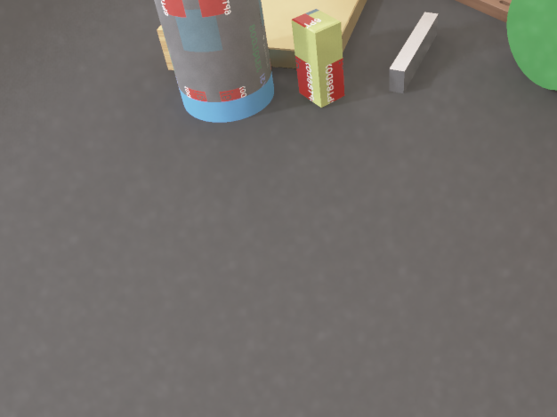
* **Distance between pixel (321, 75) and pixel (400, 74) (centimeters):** 5.1
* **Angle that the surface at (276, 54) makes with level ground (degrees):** 90
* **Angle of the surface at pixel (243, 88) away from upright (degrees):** 0
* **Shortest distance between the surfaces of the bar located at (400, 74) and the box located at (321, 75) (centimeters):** 2.9
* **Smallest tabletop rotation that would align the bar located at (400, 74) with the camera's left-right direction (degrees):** 64
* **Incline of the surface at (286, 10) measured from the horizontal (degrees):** 0
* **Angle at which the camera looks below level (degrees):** 44
